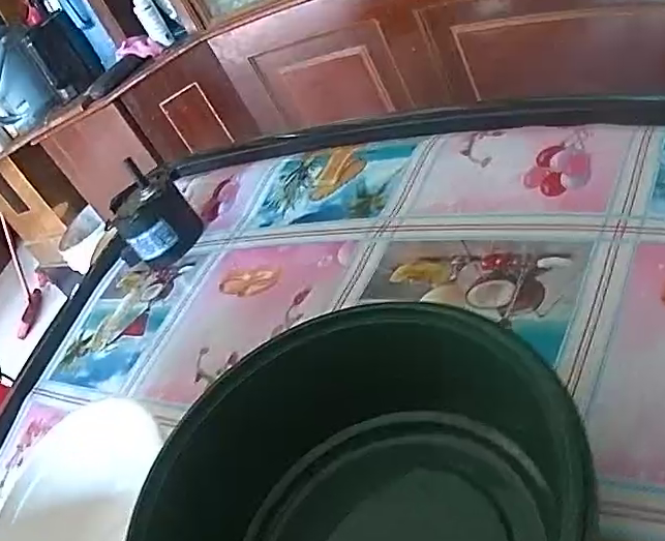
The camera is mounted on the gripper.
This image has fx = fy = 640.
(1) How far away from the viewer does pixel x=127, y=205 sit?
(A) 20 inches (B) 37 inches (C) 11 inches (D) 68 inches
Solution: (A)
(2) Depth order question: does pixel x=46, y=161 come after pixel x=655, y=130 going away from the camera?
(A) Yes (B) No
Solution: (A)
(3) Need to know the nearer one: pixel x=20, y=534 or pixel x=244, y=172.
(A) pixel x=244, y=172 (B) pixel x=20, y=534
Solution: (B)
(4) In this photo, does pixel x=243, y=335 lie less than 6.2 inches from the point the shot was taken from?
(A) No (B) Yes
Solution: (A)
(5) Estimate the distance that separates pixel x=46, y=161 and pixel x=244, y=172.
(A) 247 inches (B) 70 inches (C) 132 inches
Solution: (B)
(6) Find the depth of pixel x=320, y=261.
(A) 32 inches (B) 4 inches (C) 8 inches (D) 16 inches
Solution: (D)
